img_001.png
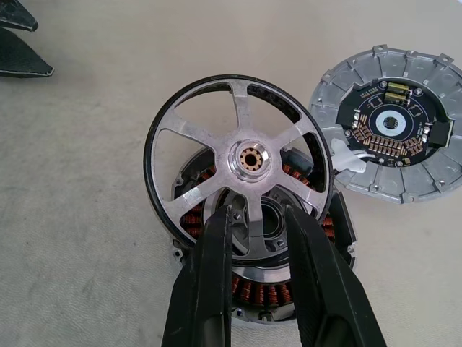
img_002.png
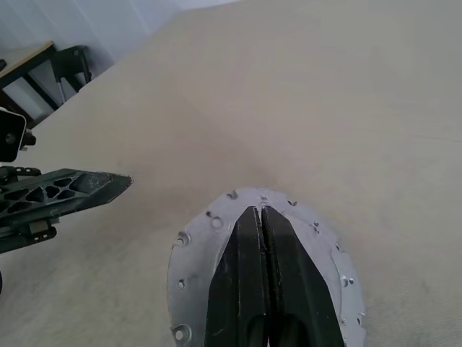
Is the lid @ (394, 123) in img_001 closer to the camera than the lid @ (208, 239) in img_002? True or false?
False

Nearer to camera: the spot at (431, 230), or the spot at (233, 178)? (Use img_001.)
The spot at (233, 178)

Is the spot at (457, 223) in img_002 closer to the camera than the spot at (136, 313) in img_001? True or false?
False

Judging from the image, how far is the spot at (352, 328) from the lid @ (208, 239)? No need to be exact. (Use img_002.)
6 cm

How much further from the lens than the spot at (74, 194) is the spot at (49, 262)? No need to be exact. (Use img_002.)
9 cm

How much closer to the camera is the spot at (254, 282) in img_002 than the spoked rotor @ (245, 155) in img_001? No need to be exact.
4 cm

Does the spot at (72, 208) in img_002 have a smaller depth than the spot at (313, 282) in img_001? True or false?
False

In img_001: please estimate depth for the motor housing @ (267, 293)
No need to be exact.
12 cm

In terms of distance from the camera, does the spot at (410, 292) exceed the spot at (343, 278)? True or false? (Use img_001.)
True

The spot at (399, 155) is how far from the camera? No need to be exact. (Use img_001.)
15 cm

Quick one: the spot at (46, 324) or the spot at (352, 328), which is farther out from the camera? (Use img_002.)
The spot at (46, 324)

